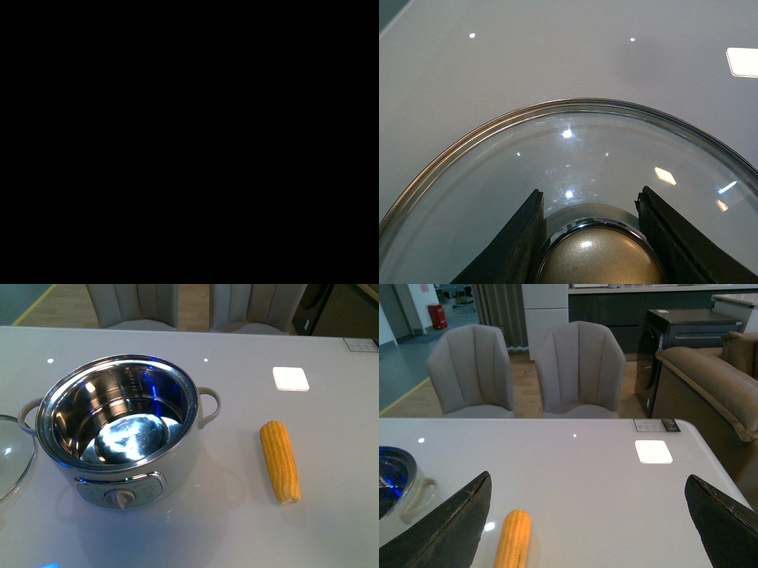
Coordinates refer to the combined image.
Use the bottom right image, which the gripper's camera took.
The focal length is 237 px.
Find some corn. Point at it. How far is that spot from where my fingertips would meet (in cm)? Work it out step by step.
Where the fingertips would meet: pixel (587, 481), depth ~ 10.0 cm
Corn: pixel (513, 539), depth ~ 37.7 cm
Ahead = object depth - fingertip depth = 37.7 - 10.0 = 27.7 cm
Right of the fingertips ~ -9.6 cm
Down from the fingertips ~ 15.5 cm
Total distance = sqrt(ahead**2 + right**2 + down**2) = sqrt(27.7**2 + (-9.6)**2 + 15.5**2) = 33.2 cm
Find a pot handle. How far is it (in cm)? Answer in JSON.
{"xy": [420, 498], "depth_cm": 37.8}
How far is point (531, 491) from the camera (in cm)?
54.1
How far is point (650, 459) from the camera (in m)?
0.637
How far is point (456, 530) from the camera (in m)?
0.074
